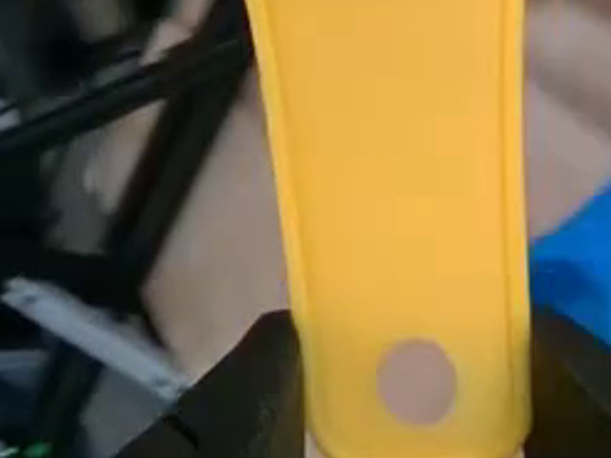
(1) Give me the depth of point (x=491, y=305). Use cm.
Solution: roughly 10.1 centimetres
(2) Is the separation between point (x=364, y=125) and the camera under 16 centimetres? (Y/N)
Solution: Y
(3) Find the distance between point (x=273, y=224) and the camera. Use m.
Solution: roughly 0.551 metres
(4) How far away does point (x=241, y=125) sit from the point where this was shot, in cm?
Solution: roughly 60.6 centimetres
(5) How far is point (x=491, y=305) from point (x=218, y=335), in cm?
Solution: roughly 49.0 centimetres
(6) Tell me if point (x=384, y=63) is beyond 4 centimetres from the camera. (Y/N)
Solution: Y
